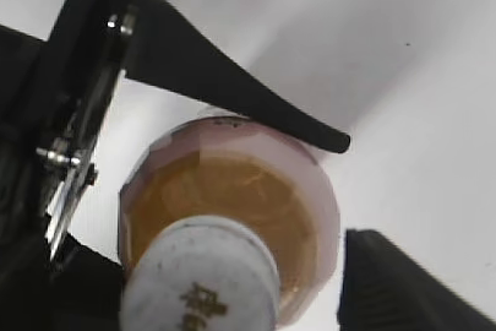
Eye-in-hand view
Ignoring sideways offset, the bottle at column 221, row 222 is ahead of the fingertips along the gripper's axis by 0.6 cm.
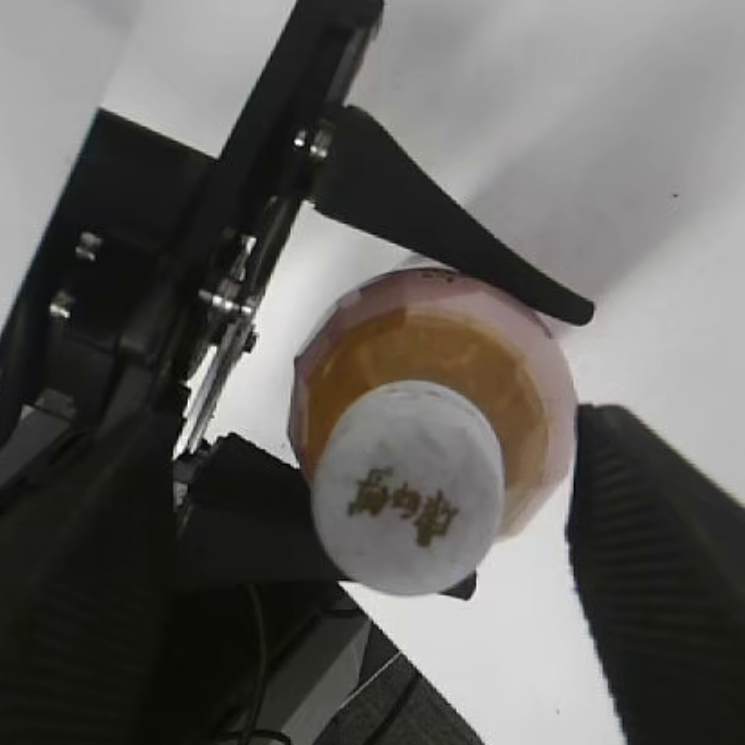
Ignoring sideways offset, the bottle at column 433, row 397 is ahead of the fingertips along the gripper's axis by 2.2 cm.
